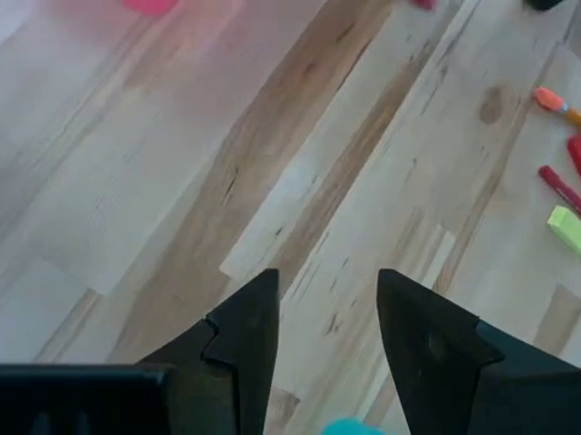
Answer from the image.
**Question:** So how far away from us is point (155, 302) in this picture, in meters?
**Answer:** 0.234 meters

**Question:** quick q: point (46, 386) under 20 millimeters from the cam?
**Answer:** no

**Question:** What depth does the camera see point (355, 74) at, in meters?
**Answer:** 0.286 meters

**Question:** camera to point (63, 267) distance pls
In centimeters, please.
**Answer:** 22.5 centimeters

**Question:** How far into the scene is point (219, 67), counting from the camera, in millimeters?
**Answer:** 263 millimeters

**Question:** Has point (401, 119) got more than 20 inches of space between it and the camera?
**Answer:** no

